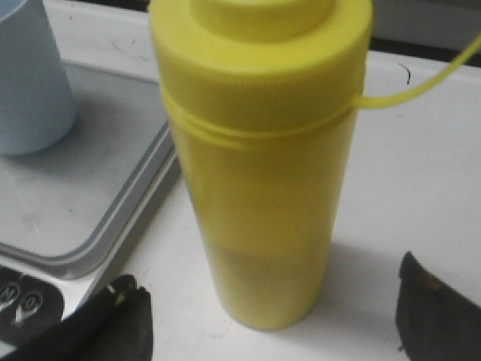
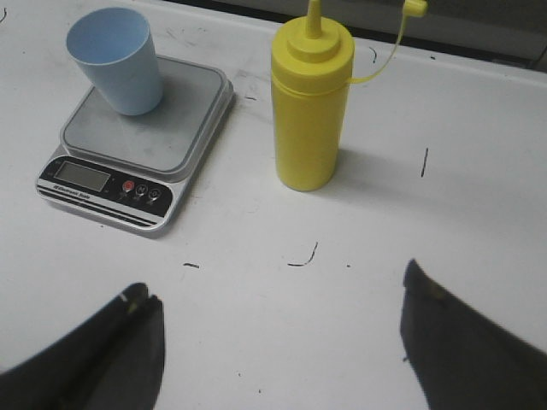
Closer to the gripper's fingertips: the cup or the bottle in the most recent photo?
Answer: the bottle
